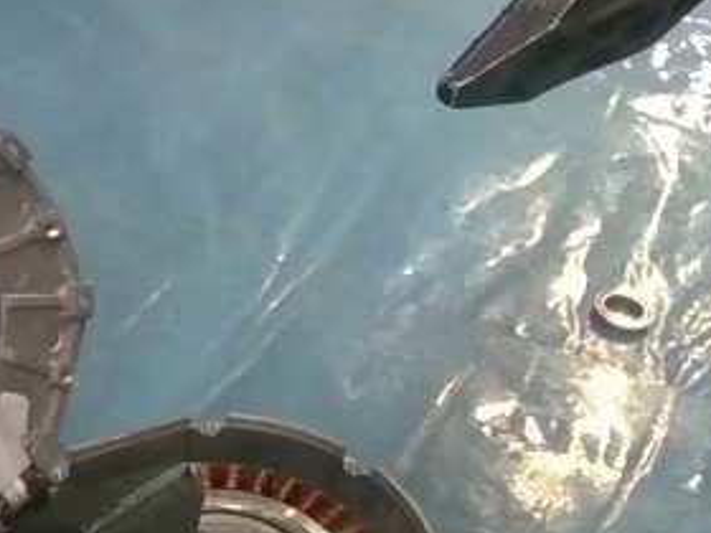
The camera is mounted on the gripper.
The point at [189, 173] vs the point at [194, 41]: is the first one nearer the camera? yes
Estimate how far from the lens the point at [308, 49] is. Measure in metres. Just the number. 0.486
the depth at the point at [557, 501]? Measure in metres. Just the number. 0.263
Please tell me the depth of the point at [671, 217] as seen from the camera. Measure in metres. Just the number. 0.396
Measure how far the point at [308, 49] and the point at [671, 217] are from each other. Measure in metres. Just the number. 0.190
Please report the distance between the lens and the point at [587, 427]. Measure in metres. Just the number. 0.289
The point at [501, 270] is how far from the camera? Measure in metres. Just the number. 0.353
